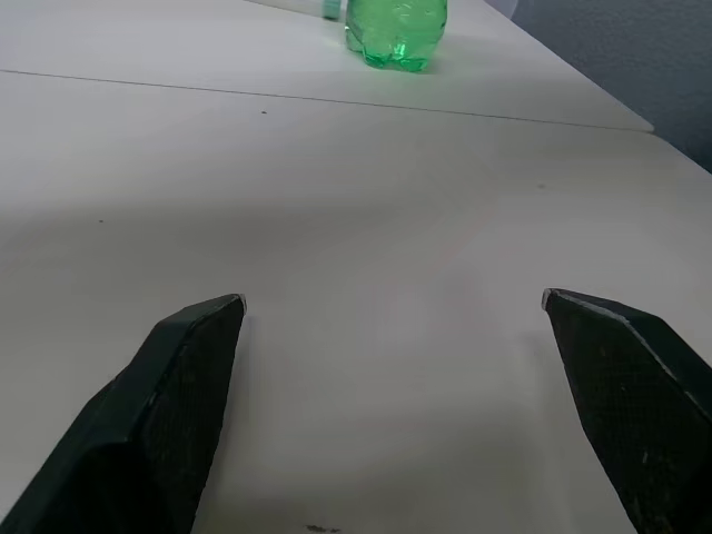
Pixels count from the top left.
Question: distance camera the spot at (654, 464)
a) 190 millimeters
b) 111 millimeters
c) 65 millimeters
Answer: c

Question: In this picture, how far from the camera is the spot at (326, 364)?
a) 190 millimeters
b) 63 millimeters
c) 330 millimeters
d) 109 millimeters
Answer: d

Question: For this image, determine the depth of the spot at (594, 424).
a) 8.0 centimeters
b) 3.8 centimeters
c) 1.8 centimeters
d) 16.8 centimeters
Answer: a

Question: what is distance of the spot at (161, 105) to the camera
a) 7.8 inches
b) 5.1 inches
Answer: a

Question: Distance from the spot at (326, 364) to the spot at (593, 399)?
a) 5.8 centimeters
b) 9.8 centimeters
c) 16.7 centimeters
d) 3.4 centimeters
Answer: a

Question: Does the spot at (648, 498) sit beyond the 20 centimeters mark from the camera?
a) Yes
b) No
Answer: b

